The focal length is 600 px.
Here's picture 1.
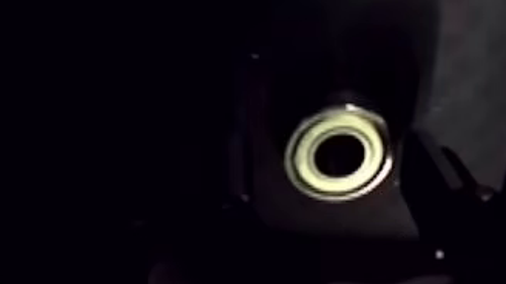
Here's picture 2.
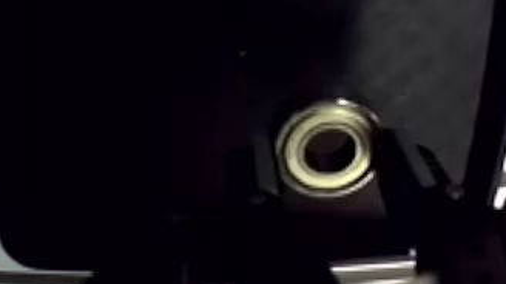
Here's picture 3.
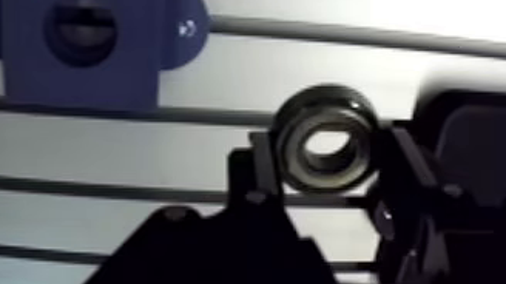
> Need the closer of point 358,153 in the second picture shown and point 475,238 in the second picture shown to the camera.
point 475,238 in the second picture shown
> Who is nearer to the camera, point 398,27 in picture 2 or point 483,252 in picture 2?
point 483,252 in picture 2
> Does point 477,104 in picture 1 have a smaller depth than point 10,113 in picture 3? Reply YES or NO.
YES
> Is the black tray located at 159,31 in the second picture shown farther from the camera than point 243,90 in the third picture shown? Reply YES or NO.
NO
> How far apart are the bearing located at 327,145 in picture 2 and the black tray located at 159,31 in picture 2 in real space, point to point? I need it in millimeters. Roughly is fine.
approx. 67 mm
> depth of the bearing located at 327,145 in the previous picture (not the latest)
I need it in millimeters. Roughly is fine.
approx. 187 mm
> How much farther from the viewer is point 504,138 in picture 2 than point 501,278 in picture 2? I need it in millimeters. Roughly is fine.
approx. 109 mm
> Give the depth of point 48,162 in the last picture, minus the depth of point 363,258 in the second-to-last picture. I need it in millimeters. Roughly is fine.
73 mm
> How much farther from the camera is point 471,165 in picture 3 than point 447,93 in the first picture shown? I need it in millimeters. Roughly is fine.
156 mm
